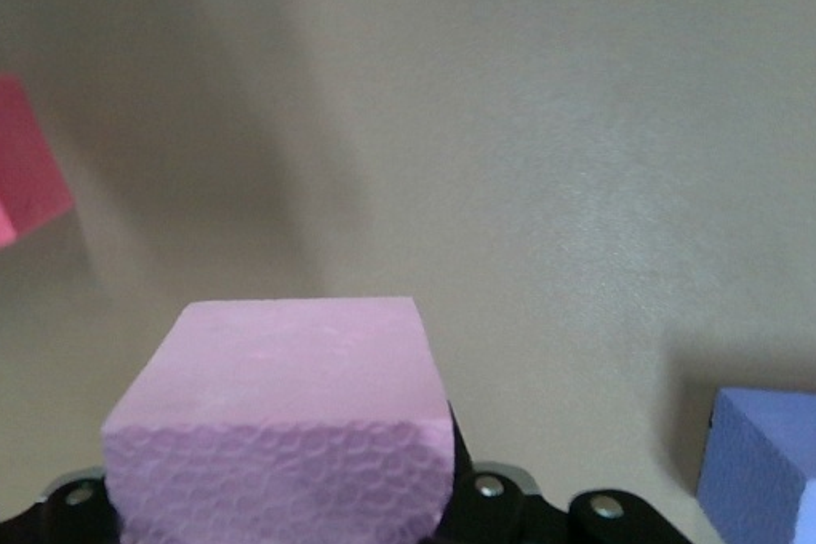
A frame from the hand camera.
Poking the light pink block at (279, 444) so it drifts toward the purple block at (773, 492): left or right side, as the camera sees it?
left
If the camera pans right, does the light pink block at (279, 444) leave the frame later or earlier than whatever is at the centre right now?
earlier
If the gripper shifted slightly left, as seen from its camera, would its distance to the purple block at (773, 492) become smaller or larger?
larger
